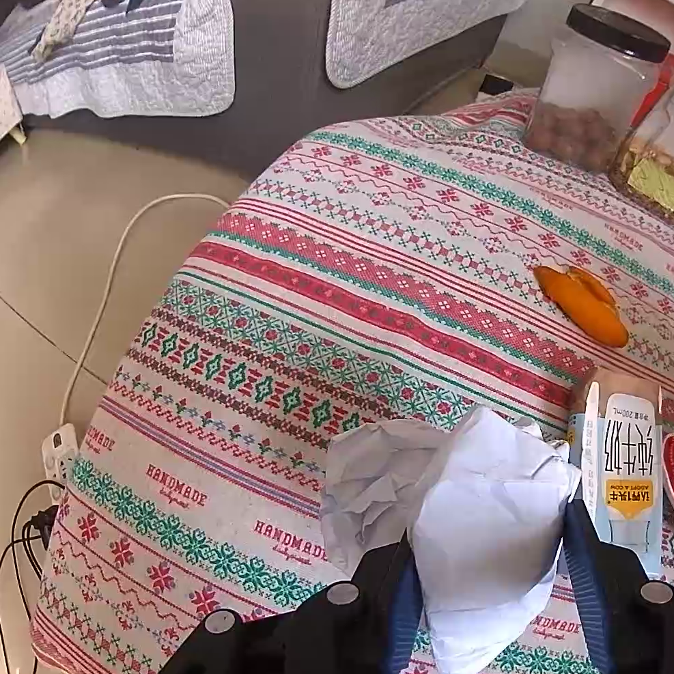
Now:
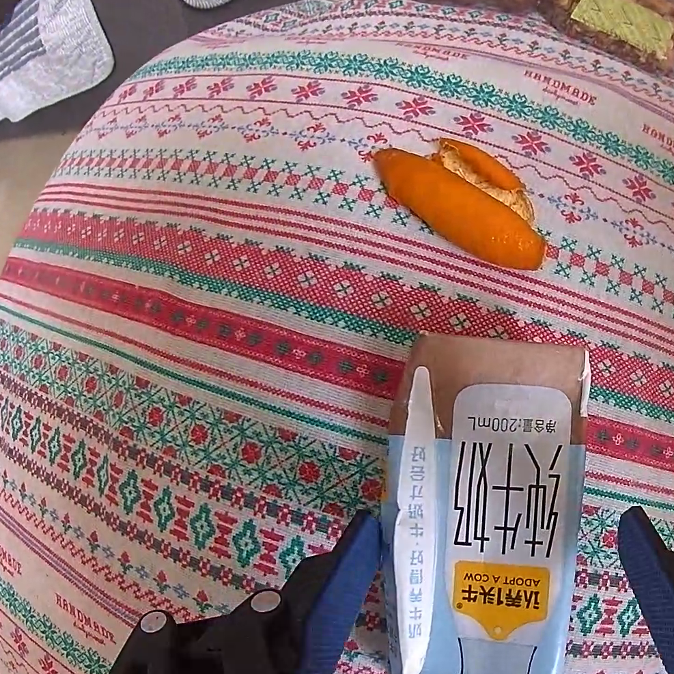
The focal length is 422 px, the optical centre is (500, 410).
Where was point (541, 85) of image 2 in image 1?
[613, 234]
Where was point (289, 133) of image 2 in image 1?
[478, 238]
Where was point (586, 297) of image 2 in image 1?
[643, 365]
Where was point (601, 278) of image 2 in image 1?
[649, 356]
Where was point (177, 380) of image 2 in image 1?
[426, 373]
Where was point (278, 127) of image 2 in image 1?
[469, 231]
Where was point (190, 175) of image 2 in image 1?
[412, 244]
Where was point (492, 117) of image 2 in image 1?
[589, 254]
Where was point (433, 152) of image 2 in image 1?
[564, 273]
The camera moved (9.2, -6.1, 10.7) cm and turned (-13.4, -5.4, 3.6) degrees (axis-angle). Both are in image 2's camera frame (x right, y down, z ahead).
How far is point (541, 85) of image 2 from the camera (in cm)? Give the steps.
Match in image 1: (613, 234)
Lens distortion: too large to triangulate
Estimated depth: about 17.0 cm
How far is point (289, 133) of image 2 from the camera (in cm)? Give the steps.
Match in image 1: (478, 238)
Lens distortion: too large to triangulate
Estimated depth: about 13.8 cm
